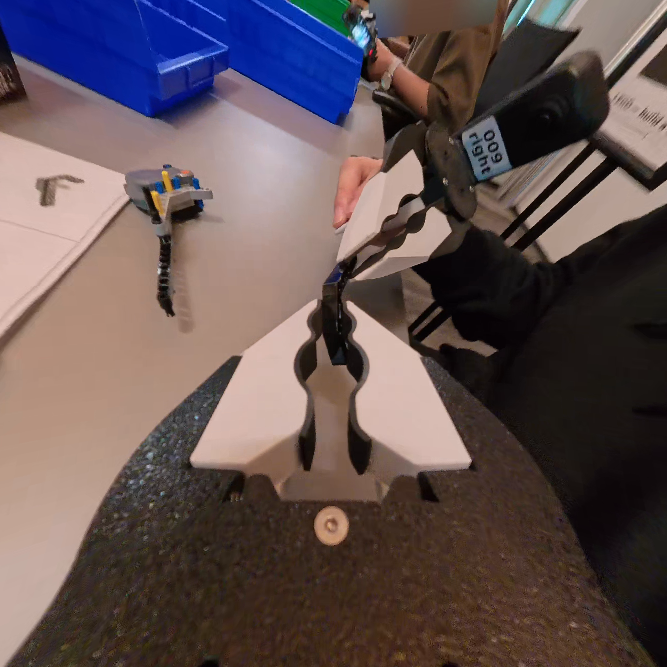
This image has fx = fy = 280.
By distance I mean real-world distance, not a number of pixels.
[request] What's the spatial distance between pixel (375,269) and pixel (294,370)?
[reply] 0.096 meters
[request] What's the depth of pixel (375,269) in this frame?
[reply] 0.164 meters
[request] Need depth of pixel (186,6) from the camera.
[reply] 0.388 meters
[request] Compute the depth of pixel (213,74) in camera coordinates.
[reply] 0.394 meters
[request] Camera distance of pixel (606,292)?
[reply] 0.255 meters
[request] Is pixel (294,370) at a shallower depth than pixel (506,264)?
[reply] Yes
